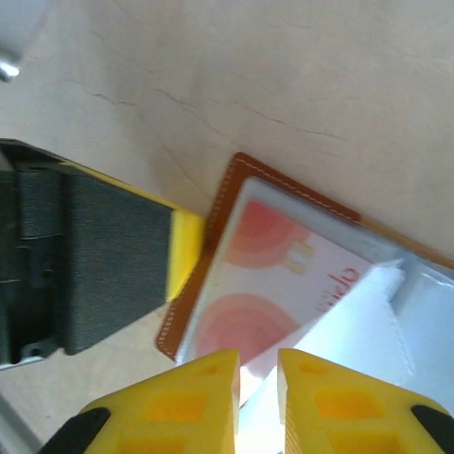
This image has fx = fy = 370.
How far is the red card at pixel <266, 284> beyond where the jaws currently end, along the gripper axis in centimetres?
5.6cm

Which side of the fingers is the red card at pixel <266, 284> on, and how far over in centimetres?
right by 0.4cm

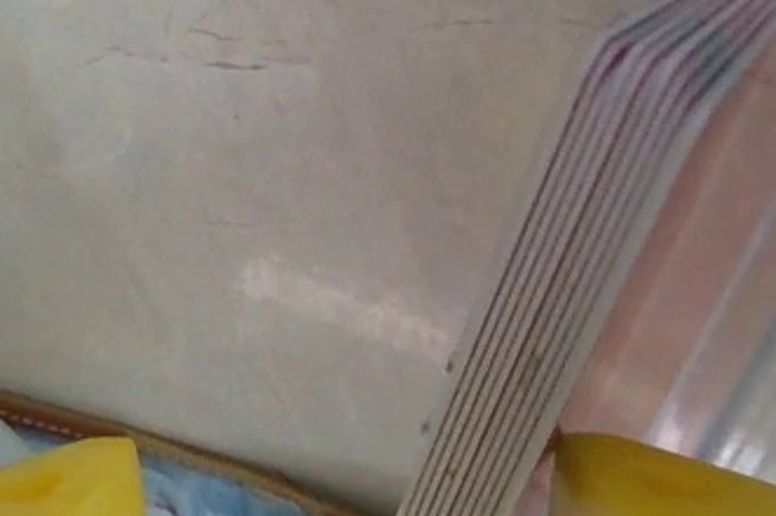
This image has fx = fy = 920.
Which side of the fingers is the credit cards at pixel <587, 322> on, and how far over in centimetres?
right by 2.0cm

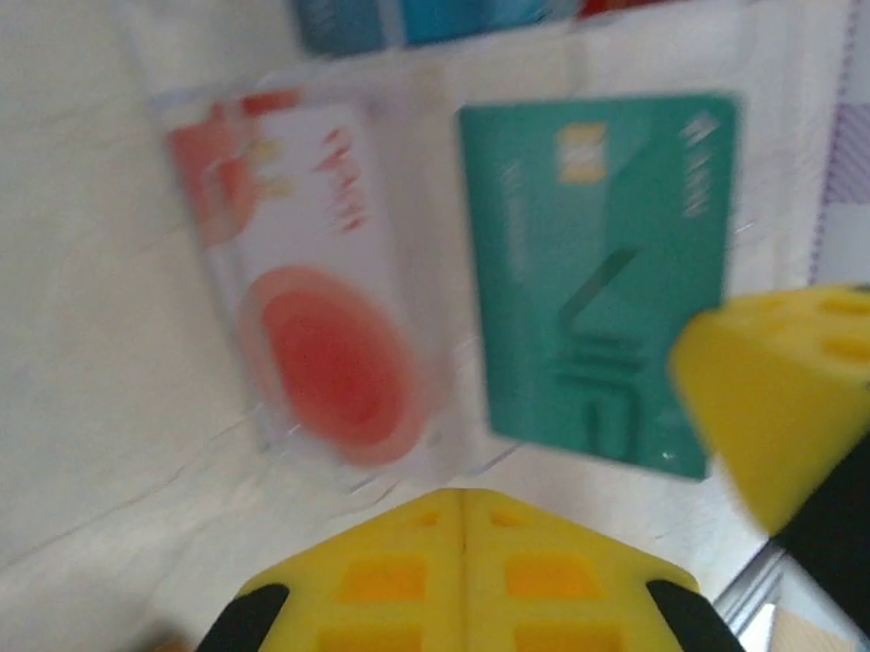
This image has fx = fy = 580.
Which side of the fingers is the teal card on, and how far over in centimetres?
right by 3.1cm

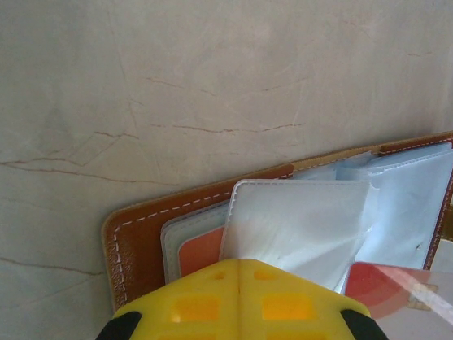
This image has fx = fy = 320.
Which side of the fingers is the card holder at pixel <143, 236> on, and how far over in centimetres?
left by 2.3cm

